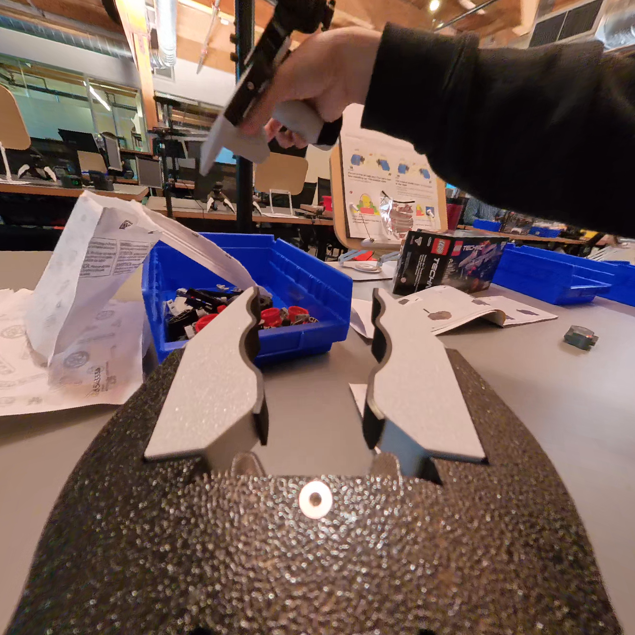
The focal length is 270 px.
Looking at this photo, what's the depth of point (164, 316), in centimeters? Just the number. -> 31.8
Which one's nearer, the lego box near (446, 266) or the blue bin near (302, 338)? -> blue bin
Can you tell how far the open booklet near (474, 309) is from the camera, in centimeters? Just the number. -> 47.3
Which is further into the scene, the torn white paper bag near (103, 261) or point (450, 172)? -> point (450, 172)
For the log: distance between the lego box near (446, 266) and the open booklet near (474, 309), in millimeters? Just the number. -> 121
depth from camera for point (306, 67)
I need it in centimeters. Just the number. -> 25.4
